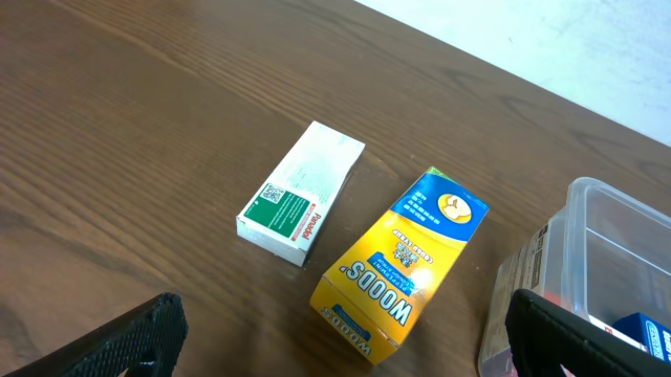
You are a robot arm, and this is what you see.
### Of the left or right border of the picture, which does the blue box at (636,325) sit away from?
Left

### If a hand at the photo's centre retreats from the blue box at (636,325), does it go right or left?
Left

